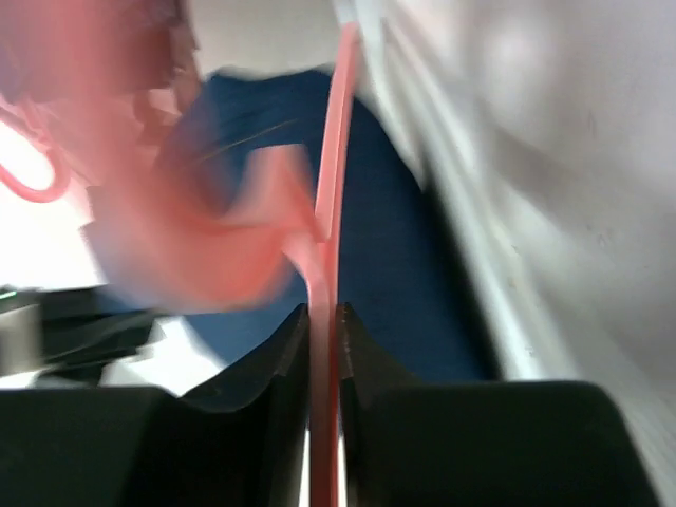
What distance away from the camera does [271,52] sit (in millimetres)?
629

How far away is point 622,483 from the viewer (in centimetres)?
2.9

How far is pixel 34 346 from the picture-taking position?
36.2cm

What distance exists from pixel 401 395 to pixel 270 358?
0.209 ft

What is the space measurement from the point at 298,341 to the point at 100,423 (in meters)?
0.075

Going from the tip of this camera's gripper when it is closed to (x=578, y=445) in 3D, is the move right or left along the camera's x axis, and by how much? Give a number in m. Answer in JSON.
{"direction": "right", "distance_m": 0.023}

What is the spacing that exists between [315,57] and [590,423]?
68.0 centimetres

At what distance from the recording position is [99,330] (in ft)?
1.216

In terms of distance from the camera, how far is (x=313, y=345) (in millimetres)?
124

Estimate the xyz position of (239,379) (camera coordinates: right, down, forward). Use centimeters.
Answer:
(-2.0, 2.4, 8.1)

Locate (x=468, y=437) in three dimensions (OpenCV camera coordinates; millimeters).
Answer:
(10, 13, 31)

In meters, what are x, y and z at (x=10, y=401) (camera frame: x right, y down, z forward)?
(-0.027, 0.012, 0.033)

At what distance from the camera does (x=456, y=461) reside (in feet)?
0.098

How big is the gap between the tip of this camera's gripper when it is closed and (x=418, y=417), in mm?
118

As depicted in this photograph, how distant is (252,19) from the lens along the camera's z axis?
0.608 metres

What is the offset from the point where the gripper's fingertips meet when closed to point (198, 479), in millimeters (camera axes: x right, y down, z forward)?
(-10, 5, -104)

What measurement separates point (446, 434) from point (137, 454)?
0.079 ft

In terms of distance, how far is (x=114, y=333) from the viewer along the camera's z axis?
0.379 meters

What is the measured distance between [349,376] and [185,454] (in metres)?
0.044

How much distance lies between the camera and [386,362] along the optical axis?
89mm
